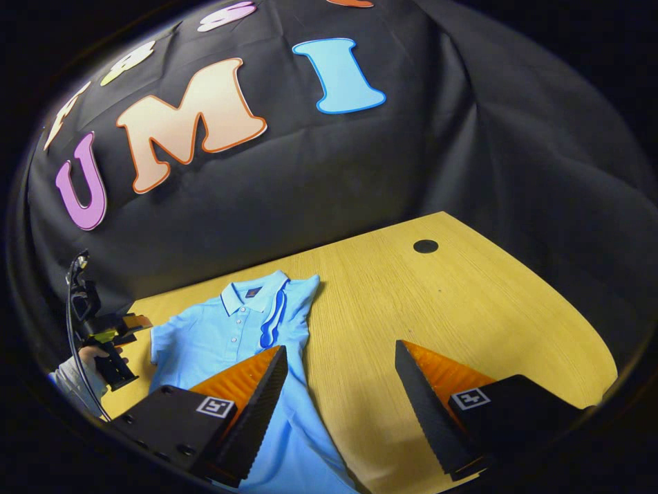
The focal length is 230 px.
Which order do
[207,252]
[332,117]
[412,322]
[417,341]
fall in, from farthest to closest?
[207,252], [332,117], [412,322], [417,341]

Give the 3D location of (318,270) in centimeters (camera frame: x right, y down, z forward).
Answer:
(-2.3, 5.6, 47.1)

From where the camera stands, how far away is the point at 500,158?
490mm

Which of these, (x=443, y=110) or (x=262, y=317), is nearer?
(x=262, y=317)

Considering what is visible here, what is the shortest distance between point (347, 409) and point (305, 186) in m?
0.478

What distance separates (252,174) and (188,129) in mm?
214

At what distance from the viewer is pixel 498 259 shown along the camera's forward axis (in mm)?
327

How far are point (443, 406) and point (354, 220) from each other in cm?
51.8

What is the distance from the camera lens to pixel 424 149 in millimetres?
495

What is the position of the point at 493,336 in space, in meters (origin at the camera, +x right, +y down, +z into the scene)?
(0.218, 0.134, 0.209)

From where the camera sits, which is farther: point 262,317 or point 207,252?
point 207,252

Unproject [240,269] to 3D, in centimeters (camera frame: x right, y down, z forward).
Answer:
(-24.1, 6.8, 56.7)

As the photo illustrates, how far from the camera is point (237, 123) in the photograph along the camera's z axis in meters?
0.381

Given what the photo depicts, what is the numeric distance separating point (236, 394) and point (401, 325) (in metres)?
0.260

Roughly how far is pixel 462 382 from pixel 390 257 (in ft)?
1.232

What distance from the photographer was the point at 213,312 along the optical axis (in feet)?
1.363

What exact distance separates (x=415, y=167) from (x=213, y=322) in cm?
63.0

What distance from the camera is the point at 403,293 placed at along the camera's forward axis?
33.9cm

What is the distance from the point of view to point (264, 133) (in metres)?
0.409

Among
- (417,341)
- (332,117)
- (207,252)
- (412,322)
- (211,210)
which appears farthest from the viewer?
(207,252)

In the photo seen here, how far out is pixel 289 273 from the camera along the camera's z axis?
0.491 metres

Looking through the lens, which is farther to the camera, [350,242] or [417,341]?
[350,242]

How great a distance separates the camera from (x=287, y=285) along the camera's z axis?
0.452m
